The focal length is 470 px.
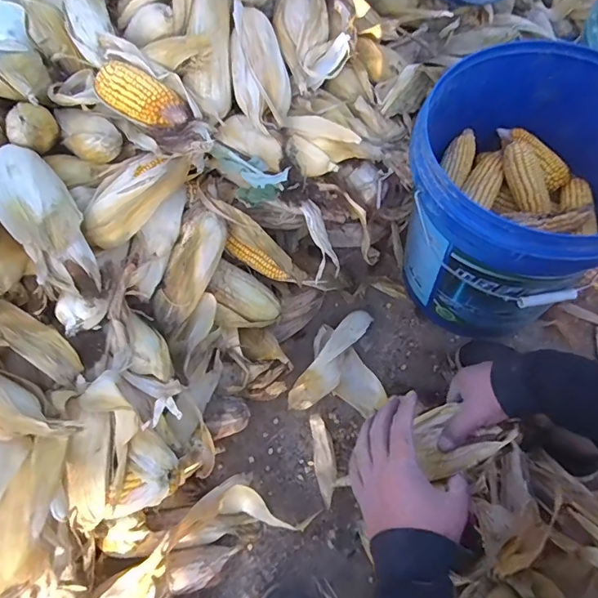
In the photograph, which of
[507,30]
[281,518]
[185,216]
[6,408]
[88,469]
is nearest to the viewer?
[6,408]

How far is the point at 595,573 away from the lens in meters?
0.588

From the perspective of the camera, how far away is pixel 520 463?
2.147ft

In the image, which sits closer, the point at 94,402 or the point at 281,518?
the point at 94,402

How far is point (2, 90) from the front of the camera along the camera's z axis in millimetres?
594

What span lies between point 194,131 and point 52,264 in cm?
22.4

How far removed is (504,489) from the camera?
0.644 meters

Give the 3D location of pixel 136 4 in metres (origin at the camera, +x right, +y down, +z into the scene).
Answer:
(-0.217, -0.396, 0.631)

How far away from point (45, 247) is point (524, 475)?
2.195 ft

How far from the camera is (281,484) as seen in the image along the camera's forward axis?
73.7cm

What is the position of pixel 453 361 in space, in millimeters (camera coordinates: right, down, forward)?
(271, 109, 817)

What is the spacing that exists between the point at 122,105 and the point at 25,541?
50.7 cm

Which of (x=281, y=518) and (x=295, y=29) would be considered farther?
(x=281, y=518)

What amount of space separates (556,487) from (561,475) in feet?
0.056

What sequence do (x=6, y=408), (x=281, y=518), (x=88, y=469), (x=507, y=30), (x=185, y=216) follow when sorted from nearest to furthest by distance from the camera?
(x=6, y=408)
(x=88, y=469)
(x=185, y=216)
(x=281, y=518)
(x=507, y=30)

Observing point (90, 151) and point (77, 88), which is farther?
point (77, 88)

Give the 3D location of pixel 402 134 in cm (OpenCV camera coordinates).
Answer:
(14.1, -22.4, 63.2)

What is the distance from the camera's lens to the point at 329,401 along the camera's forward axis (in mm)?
800

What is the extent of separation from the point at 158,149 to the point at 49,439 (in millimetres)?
350

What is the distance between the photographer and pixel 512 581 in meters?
0.582

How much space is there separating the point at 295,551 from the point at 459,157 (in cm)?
65.2

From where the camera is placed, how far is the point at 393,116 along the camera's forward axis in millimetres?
633

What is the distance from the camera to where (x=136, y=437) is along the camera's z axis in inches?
22.74
